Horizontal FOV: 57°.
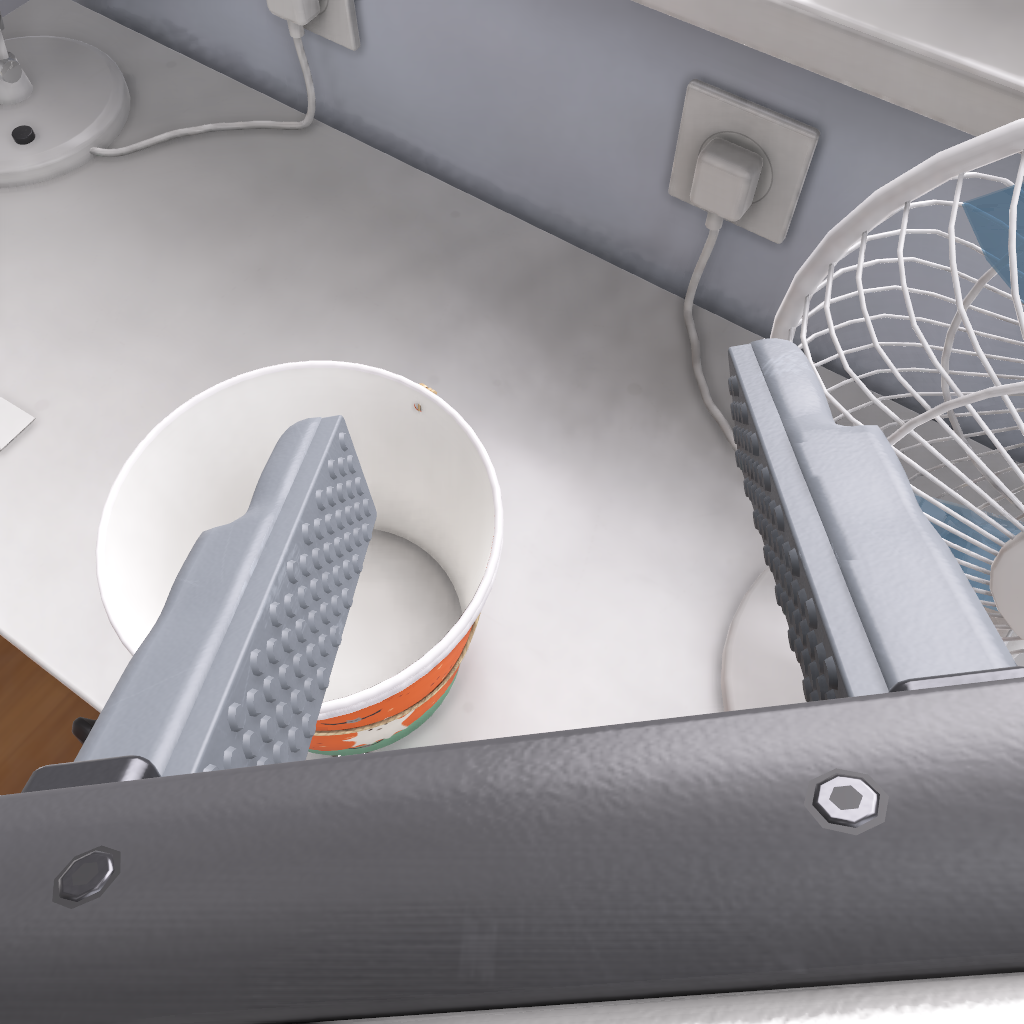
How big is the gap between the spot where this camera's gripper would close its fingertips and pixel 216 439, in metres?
0.360

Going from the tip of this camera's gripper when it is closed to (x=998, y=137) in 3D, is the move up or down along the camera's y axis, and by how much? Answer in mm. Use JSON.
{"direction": "up", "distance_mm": 79}

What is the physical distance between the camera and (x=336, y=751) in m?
0.498

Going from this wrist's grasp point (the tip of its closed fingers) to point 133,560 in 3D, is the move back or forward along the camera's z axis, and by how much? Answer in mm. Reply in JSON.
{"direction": "forward", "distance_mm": 289}

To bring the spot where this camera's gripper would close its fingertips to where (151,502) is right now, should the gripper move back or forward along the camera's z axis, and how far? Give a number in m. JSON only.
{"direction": "forward", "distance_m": 0.303}

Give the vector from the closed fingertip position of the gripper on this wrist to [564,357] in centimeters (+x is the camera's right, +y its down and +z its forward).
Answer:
(3.1, -9.4, 50.0)

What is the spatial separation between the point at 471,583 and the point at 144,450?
6.85 inches

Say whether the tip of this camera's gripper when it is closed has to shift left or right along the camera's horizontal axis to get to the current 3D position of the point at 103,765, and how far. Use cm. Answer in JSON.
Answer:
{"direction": "left", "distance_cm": 4.3}

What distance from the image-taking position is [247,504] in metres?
0.519

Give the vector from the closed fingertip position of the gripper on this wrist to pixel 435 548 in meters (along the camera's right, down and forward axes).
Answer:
(-0.049, 0.033, 0.395)

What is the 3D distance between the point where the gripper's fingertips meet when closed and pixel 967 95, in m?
0.375

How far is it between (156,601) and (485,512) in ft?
0.536

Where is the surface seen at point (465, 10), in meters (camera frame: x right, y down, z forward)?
(-0.031, -0.332, 0.629)

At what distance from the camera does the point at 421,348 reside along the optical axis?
655 mm

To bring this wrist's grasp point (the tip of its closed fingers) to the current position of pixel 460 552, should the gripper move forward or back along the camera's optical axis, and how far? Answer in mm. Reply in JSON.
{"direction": "forward", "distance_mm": 364}

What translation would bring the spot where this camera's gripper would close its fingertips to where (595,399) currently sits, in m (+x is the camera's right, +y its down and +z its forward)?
(0.051, -0.063, 0.482)

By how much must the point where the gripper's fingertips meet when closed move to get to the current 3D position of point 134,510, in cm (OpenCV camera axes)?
(-18.1, 1.2, 29.2)

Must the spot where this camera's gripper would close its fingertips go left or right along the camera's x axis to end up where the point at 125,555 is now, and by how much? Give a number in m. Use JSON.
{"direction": "left", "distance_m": 0.181}

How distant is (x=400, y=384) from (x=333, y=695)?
0.575 ft

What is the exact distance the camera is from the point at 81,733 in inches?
25.54
